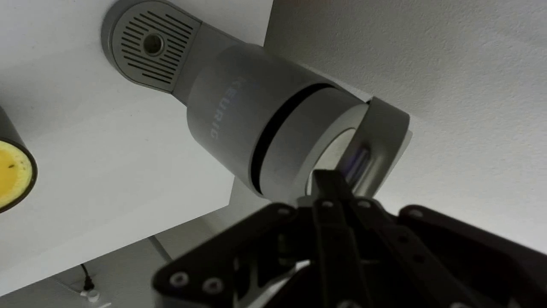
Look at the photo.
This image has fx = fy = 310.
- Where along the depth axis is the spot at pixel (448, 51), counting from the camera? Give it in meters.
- 0.539 meters.
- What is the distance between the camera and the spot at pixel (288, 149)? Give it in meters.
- 0.207 meters.
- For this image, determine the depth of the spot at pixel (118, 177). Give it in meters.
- 0.486 meters.
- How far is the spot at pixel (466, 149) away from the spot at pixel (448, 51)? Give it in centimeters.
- 17.5 centimeters.
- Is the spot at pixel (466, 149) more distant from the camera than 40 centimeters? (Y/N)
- Y.
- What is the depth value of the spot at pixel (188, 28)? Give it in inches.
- 16.1 inches.
